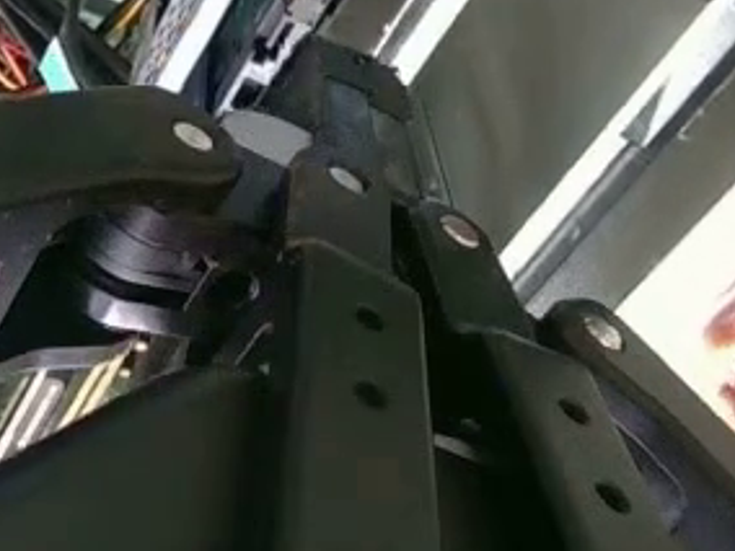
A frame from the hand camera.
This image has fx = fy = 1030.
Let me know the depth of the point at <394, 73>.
15.8 cm

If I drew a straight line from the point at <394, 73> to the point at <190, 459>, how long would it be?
9.4 cm

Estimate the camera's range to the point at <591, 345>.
11.8 cm

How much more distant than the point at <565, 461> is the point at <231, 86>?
11.4 cm

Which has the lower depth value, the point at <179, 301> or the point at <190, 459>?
the point at <190, 459>

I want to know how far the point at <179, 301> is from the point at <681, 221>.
12.7 cm

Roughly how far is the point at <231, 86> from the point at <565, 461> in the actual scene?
13.3 cm

